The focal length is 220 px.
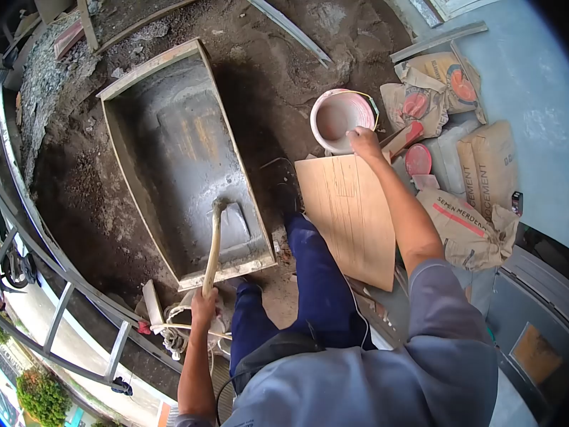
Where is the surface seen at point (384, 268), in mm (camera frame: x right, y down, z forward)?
(407, 218, 794)

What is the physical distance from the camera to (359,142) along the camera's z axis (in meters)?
0.504

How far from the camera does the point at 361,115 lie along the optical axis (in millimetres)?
887

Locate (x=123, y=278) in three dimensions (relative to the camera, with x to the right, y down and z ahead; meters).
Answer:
(-1.039, 0.412, 1.088)

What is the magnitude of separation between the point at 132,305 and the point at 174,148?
3.726ft

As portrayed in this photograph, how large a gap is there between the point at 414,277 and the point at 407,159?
2.564 ft

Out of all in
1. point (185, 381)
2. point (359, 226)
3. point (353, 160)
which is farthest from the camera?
point (359, 226)

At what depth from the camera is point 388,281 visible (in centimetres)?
80.0

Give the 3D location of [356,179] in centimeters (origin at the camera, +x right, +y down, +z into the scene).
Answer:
(26.9, -12.7, 78.0)

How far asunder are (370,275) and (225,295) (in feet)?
2.828

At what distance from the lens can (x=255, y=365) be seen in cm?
35.8

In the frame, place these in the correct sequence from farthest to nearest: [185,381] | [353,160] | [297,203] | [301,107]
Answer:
[297,203]
[301,107]
[353,160]
[185,381]

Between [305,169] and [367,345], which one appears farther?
[305,169]

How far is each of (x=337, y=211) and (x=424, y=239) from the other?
58.2 cm

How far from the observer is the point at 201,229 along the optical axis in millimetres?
1046

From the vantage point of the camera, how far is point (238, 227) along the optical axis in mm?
1063

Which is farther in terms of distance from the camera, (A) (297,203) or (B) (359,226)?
(A) (297,203)

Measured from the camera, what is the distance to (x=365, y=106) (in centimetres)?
82.4

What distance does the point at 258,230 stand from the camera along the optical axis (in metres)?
1.078

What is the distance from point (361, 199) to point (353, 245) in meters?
0.229

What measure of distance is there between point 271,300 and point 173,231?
728mm

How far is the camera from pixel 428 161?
2.915 feet
